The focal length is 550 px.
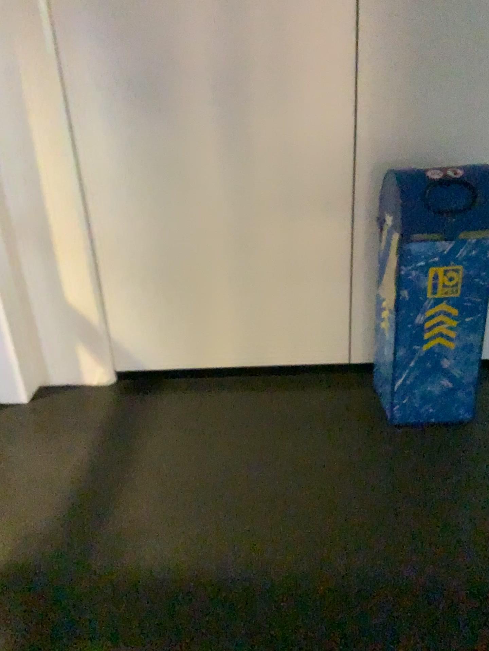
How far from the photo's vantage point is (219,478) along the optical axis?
7.26 feet

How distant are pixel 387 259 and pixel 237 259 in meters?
0.74

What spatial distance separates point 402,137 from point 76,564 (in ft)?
6.94

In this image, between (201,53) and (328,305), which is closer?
(201,53)

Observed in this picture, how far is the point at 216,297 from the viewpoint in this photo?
272 cm

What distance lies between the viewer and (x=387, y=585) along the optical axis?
1.70m

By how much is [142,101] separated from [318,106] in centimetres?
76

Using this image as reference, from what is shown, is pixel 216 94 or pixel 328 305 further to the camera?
pixel 328 305

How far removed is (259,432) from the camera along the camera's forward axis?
8.19 ft

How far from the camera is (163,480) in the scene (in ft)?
7.27

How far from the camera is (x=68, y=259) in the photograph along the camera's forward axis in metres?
2.65

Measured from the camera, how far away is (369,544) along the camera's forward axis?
1.85 meters

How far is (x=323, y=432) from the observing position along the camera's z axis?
2.46m

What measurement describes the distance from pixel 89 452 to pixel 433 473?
1.45 metres

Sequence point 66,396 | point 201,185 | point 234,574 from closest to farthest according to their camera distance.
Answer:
point 234,574
point 201,185
point 66,396

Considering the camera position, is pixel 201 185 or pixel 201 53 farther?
pixel 201 185

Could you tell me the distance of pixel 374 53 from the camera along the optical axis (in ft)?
7.36

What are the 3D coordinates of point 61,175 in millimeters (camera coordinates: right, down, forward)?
(-831, -652, 2490)

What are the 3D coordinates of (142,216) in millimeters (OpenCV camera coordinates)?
(-474, -482, 2572)

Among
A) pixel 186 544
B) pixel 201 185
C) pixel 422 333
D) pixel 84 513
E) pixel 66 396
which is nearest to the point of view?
pixel 186 544

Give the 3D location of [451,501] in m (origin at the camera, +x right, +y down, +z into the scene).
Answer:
(0.76, 0.67, 2.01)

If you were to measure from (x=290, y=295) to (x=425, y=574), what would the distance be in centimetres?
139

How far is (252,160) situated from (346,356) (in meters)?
1.10
